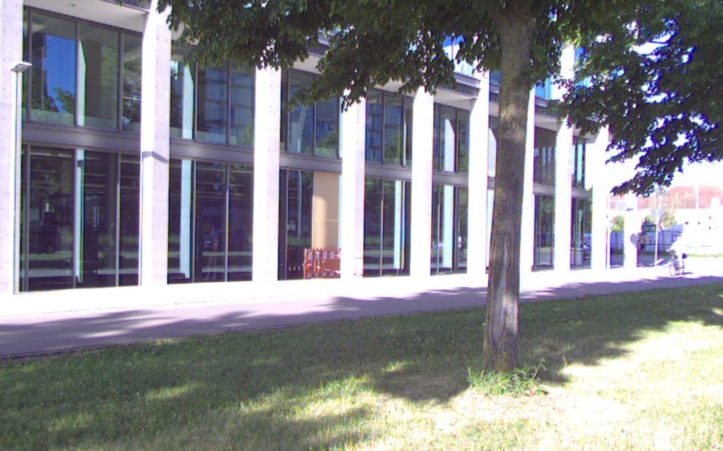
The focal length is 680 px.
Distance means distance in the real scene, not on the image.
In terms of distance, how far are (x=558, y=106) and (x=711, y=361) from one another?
858 cm

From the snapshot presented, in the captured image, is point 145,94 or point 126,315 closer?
point 126,315

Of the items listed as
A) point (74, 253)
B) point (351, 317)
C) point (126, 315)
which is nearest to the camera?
point (126, 315)

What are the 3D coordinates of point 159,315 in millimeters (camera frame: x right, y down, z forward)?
(-3386, 1458, 10954)

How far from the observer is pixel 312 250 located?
72.9ft

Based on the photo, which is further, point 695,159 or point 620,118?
point 695,159

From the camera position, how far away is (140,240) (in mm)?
15873

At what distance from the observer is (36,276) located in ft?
56.1

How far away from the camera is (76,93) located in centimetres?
1612

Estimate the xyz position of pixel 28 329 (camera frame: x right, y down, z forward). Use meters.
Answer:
(-4.70, 1.43, 8.95)

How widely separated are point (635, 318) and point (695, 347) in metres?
3.62

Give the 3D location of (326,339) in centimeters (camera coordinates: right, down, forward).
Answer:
(-49, 150, 928)

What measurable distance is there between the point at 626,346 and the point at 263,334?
4.81 meters

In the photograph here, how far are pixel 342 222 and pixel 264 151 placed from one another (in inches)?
159

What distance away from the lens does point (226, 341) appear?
9205 millimetres

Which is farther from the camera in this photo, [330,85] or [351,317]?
[351,317]

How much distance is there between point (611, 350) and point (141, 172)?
36.8 feet

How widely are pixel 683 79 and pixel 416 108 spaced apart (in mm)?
10740

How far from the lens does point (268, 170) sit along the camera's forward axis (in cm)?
1862

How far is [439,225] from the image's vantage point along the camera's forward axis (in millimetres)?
28501

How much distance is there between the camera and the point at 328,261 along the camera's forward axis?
903 inches

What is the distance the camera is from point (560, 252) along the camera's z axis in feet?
109

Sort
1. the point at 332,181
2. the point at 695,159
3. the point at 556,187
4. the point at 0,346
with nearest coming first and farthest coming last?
the point at 0,346, the point at 695,159, the point at 332,181, the point at 556,187
